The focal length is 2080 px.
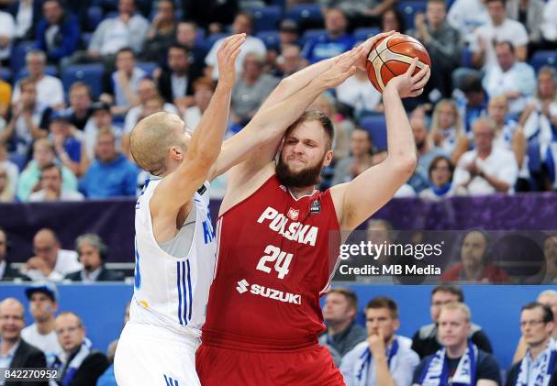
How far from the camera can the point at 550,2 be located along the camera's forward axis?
25.3 meters

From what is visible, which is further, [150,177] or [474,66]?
[474,66]

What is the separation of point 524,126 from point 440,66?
2.40 metres

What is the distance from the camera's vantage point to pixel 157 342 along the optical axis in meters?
10.3

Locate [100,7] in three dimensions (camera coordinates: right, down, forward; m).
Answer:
(-2.78, -2.89, 32.45)

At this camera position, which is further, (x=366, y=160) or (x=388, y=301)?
(x=366, y=160)

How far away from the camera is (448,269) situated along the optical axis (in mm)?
14481

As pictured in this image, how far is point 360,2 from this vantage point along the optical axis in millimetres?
28088

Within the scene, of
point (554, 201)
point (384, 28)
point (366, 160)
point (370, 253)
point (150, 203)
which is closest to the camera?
point (150, 203)

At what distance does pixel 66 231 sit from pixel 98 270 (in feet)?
8.09

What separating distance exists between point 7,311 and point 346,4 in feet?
41.2

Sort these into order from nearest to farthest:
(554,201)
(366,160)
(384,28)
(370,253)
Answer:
(370,253) → (554,201) → (366,160) → (384,28)

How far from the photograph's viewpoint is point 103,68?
95.1 ft

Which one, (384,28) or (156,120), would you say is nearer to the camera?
(156,120)

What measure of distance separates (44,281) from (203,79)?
29.4ft

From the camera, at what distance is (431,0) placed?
983 inches

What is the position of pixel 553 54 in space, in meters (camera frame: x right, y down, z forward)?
(3.24, -1.63, 24.48)

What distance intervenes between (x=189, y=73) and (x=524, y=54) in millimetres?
4846

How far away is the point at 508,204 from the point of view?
19.0 metres

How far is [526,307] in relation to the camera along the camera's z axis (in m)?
14.7

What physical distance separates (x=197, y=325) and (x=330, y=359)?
98cm

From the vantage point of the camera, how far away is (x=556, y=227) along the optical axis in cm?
1725

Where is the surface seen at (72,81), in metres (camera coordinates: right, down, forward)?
(-2.89, -1.57, 29.25)
